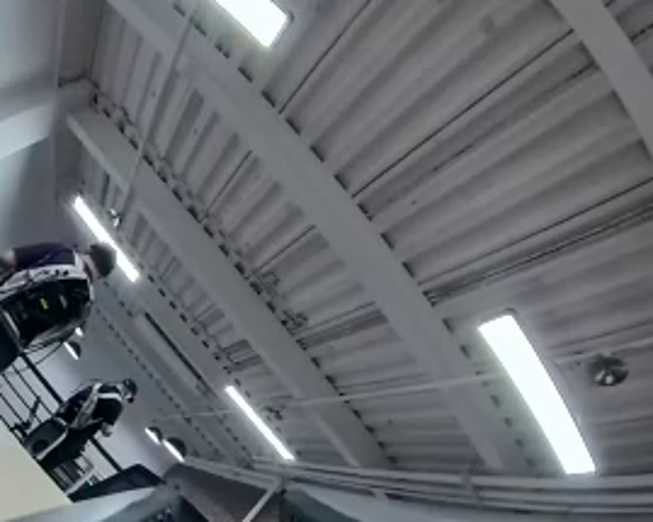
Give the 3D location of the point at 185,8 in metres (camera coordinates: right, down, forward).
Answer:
(-0.939, -1.945, 2.384)

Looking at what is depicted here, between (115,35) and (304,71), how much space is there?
203.7 centimetres

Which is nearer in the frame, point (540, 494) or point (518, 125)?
point (518, 125)

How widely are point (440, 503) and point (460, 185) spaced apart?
2888mm

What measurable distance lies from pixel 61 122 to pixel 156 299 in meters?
2.532

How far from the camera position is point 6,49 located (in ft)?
7.168

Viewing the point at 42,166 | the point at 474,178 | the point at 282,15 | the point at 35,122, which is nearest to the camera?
the point at 282,15

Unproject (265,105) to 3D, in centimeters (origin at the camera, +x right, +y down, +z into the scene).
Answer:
(-38.6, -109.6, 248.9)

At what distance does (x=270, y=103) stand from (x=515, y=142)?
5.173ft

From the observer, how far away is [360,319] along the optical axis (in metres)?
3.158

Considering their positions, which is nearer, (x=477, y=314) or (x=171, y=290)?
(x=477, y=314)

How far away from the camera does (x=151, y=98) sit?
119.67 inches

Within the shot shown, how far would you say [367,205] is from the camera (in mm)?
2577

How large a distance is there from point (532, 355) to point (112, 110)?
4205 mm

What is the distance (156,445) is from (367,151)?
4322 mm

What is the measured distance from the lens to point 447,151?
2.123m

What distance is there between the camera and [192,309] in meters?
4.594

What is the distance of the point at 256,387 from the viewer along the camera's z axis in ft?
15.562

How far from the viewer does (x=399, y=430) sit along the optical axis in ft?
11.825

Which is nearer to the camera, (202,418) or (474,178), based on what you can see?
(474,178)

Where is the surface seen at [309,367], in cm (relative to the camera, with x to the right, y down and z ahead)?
(-15.4, 112.0, 376.9)

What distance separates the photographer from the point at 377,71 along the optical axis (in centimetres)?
207.2

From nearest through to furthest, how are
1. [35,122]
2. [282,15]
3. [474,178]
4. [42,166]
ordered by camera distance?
[282,15]
[474,178]
[35,122]
[42,166]
